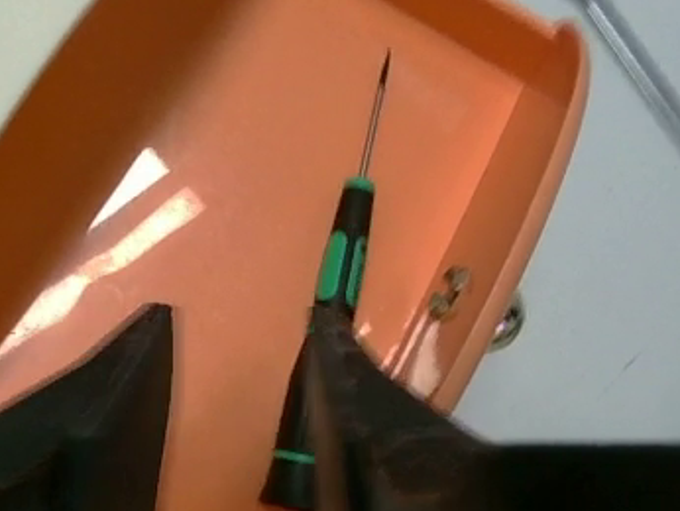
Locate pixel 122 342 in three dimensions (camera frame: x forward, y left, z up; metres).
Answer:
(0.128, 0.037, -0.015)

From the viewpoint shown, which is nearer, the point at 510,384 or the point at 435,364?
the point at 435,364

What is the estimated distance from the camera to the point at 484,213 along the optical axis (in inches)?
8.58

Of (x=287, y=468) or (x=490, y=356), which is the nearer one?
(x=287, y=468)

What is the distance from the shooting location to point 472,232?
21.9 cm

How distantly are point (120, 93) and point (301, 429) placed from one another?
11.4 centimetres

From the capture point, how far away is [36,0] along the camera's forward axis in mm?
156

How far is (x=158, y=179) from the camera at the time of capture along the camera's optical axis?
0.231m

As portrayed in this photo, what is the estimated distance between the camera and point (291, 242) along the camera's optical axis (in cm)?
23.5

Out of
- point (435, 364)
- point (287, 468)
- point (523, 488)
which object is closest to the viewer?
point (523, 488)

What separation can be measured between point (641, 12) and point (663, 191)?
0.121 meters

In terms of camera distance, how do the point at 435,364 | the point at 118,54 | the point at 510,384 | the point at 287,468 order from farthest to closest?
the point at 510,384
the point at 118,54
the point at 287,468
the point at 435,364

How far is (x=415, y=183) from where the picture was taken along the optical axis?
0.248 m

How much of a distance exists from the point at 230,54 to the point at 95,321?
0.096 m

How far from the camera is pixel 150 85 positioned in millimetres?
236

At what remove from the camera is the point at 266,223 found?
236mm

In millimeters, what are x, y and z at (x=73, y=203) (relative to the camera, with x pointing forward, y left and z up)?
(221, 79, 15)

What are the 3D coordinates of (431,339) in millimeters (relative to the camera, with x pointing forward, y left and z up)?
(199, -23, -21)

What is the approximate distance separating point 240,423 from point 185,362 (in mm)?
23

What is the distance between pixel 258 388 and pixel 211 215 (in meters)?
0.054

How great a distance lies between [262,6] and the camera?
0.252 metres

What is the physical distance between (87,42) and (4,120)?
0.085 metres

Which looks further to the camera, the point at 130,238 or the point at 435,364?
the point at 130,238
